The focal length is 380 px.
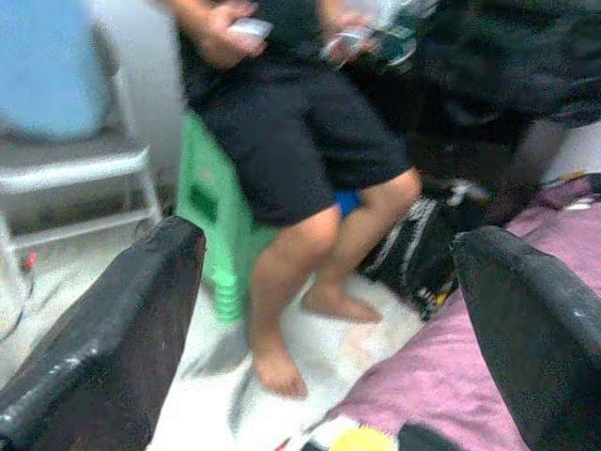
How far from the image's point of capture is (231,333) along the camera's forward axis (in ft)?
3.447

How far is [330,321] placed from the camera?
1.116 metres

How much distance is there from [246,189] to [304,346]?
493 millimetres

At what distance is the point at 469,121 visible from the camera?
944mm

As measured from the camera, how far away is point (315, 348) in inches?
40.67

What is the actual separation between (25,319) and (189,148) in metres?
0.621

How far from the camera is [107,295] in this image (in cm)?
6.2

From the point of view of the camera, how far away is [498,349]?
3.27 inches

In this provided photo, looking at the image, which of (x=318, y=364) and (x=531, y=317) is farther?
(x=318, y=364)

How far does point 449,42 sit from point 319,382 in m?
0.893

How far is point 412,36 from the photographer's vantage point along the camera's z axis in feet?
3.965

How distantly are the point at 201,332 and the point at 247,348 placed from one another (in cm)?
13.7

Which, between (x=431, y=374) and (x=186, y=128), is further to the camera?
(x=186, y=128)

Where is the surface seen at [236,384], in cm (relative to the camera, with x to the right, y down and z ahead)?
(-15.7, 39.8, 92.1)

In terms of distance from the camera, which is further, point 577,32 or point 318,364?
point 318,364

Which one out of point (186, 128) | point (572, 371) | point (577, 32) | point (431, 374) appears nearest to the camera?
point (572, 371)

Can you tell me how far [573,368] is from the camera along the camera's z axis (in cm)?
6.1

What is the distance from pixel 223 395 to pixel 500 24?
105.4cm

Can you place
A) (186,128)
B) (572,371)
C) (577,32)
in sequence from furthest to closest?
(186,128) → (577,32) → (572,371)

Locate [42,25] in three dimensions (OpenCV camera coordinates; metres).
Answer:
(-0.661, -0.495, 0.984)

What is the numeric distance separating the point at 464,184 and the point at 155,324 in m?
1.096

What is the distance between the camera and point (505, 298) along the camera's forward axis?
0.258ft

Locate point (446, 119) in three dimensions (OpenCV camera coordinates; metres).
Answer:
(0.388, -0.266, 1.023)
